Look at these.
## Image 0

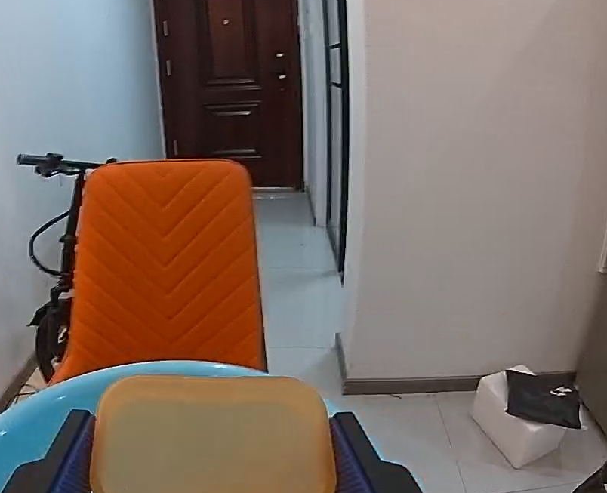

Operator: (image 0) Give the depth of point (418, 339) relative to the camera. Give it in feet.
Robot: 5.1 feet.
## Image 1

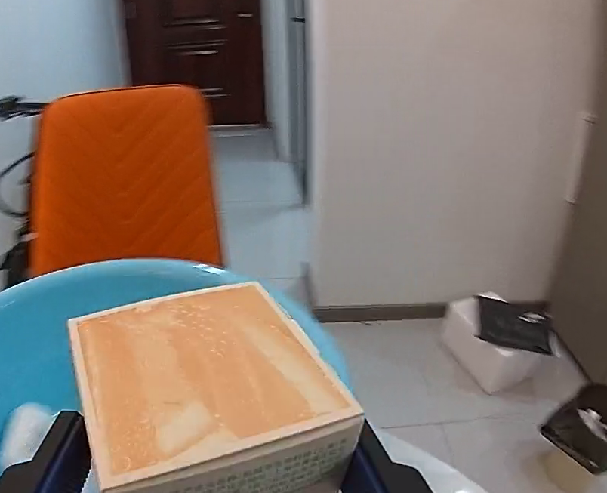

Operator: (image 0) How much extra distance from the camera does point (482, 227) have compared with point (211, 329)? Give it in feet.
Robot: 1.7 feet.
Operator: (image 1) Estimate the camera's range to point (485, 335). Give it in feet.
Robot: 4.5 feet.
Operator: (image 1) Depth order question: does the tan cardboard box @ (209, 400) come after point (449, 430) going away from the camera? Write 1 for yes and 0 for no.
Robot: 0
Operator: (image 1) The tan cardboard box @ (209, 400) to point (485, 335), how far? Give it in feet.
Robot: 4.6 feet.
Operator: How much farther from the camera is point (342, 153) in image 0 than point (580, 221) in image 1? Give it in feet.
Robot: 3.4 feet.
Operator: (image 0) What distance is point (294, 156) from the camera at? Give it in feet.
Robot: 13.2 feet.
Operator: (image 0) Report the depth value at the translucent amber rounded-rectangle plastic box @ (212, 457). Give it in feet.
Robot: 0.3 feet.
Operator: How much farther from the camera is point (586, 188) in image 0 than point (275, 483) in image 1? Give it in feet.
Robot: 4.2 feet.
